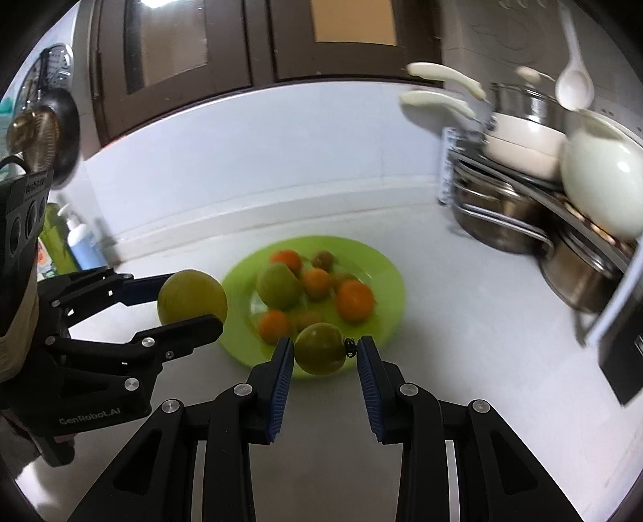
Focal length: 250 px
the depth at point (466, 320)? The distance from the camera to point (466, 320) is 9.5 in.
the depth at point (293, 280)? The distance from the camera to point (293, 280) is 10.1 in.
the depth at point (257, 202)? The distance from the camera to point (257, 202) is 16.6 in.
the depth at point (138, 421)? The distance from the camera to point (138, 421) is 6.5 in.
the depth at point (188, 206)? The distance from the camera to point (188, 206) is 15.8 in.
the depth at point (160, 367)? The distance from the camera to point (160, 367) is 3.8 in.
